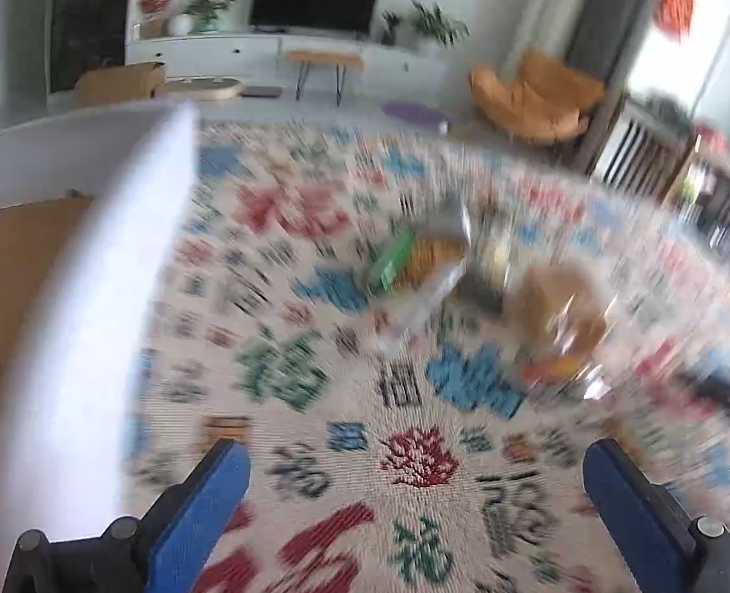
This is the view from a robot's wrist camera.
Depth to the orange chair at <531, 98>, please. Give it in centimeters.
201.4 cm
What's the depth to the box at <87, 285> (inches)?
7.3 in
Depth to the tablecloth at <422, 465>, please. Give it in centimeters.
23.4 cm
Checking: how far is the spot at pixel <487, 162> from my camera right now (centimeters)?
65.3 cm
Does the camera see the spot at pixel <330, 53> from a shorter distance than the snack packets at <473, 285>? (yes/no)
no
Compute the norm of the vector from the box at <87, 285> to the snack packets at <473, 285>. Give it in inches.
12.0 in
